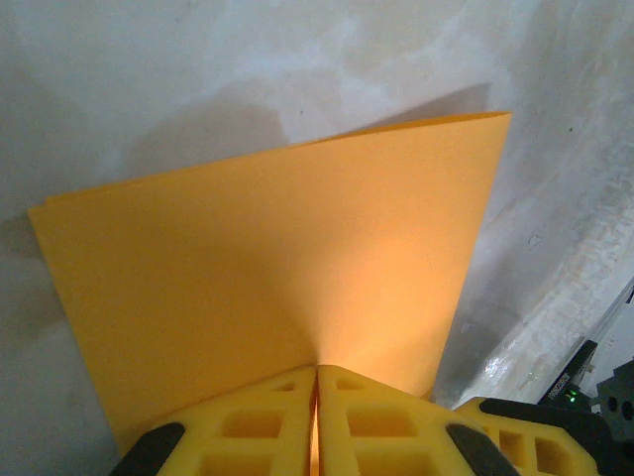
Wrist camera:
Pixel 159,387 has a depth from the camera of 64 millimetres.
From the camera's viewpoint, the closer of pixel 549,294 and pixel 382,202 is pixel 382,202.
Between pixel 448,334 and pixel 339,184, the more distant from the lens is pixel 448,334.
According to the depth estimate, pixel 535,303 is 212 millimetres from the camera.
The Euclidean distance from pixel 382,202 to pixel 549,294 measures 195 millimetres.
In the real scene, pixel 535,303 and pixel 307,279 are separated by 186 millimetres, point to point.
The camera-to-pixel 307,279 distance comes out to 75 millimetres.
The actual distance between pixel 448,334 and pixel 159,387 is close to 109 millimetres.
